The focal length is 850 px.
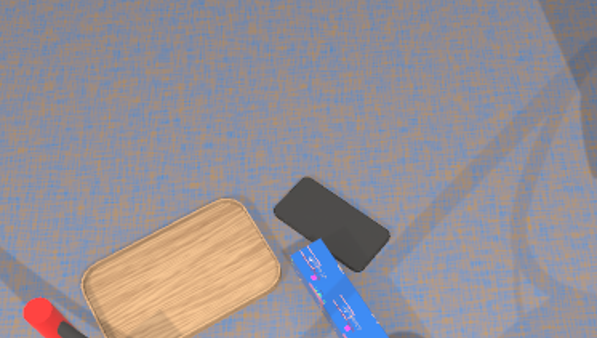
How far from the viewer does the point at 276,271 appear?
3.485 ft

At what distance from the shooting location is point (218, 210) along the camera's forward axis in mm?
1119

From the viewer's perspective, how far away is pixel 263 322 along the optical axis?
103.1 cm

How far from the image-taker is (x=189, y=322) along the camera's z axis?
1.040 metres

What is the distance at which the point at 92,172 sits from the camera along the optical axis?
3.859ft

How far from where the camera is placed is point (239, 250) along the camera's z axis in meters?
1.084

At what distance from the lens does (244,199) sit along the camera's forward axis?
112.7 centimetres

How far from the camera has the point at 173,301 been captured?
105.7cm

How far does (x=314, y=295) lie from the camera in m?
1.013
